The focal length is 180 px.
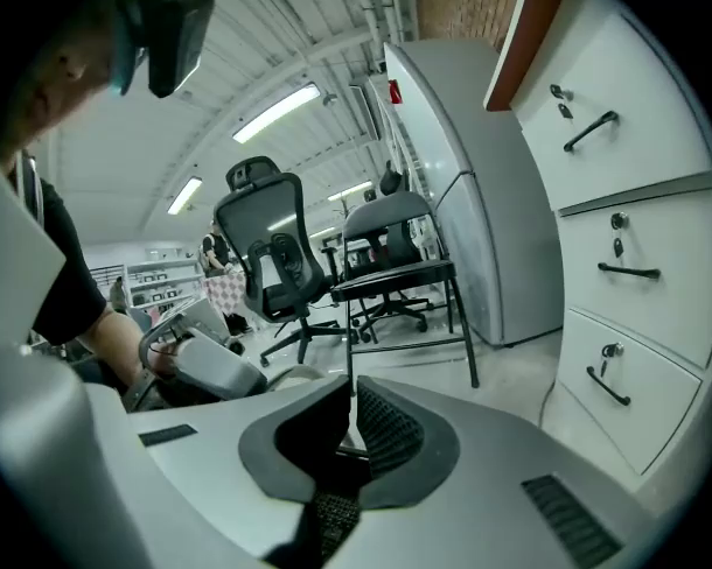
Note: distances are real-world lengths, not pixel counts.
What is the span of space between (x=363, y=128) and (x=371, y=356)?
3609 millimetres

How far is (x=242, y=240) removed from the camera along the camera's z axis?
84.6 cm

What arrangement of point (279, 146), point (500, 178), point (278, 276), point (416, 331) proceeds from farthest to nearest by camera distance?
point (279, 146) → point (416, 331) → point (278, 276) → point (500, 178)

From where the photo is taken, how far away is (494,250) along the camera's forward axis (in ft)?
1.69

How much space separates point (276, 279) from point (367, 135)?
11.186 feet

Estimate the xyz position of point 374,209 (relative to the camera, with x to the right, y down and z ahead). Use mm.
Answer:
(93, -388, 866)

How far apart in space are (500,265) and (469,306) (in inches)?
11.25

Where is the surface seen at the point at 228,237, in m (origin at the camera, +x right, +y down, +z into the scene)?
(-0.695, -0.263, 0.822)

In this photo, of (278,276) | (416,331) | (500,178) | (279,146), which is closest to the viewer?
(500,178)

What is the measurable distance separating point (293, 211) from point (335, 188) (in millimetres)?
3779

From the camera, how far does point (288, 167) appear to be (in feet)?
10.18

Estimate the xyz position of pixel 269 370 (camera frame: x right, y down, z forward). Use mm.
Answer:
(-551, 542, 977)

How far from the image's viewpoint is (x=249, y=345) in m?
1.64

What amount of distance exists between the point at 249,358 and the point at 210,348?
59.78 inches

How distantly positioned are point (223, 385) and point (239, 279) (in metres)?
2.06

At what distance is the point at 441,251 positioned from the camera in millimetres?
680

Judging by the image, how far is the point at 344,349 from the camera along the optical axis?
1.03 meters

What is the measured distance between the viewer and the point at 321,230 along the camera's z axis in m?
4.23

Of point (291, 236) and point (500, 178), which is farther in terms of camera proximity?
point (291, 236)

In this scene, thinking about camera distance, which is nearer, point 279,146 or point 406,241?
point 406,241

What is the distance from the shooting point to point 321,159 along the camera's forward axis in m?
3.01

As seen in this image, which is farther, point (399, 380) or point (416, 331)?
point (416, 331)

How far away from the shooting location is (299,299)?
84.3cm
